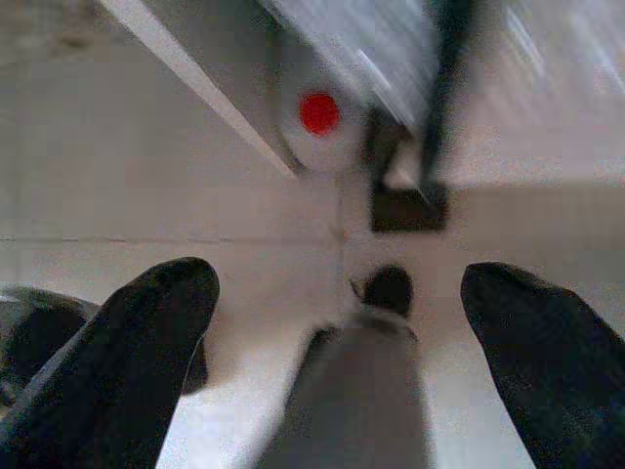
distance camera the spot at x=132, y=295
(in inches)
2.9 inches.
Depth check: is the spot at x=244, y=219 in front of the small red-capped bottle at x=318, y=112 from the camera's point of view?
Nope.
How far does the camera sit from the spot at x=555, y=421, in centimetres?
6.9 centimetres.
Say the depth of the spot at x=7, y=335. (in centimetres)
33.5 centimetres.
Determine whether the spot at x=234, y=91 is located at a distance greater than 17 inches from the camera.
Nope.
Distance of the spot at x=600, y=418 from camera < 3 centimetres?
Nope.
